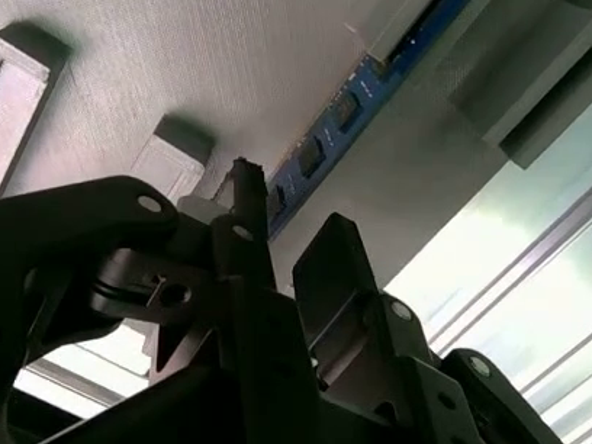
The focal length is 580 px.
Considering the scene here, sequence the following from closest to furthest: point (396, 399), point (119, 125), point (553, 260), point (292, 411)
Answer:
point (292, 411) < point (396, 399) < point (119, 125) < point (553, 260)

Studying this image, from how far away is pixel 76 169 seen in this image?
171mm

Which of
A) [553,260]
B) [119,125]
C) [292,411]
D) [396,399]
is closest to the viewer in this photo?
[292,411]

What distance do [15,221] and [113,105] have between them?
0.080 meters

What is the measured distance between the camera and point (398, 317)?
0.408ft

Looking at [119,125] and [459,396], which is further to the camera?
[119,125]

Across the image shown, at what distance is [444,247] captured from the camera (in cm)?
19.3

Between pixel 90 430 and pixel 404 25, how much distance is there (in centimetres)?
10.7

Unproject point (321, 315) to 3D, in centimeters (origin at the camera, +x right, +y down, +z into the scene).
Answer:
(0.6, 2.2, 13.8)

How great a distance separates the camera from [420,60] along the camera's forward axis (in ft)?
0.438

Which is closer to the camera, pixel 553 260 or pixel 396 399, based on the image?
pixel 396 399

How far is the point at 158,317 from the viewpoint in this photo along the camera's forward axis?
4.47 inches

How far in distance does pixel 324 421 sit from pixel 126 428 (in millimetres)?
27

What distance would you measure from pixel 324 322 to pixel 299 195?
0.035m

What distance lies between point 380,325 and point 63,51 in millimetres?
111

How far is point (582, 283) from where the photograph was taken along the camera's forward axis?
202 mm

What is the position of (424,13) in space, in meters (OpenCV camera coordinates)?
(0.028, -0.046, 0.132)

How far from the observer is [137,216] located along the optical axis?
0.352 ft

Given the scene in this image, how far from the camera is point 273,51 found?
0.515 feet

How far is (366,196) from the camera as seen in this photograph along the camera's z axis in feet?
0.587

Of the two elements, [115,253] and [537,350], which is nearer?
[115,253]

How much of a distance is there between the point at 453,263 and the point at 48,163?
13.4cm

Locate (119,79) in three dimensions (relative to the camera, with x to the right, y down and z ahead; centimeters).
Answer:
(-4.9, -4.0, 15.8)
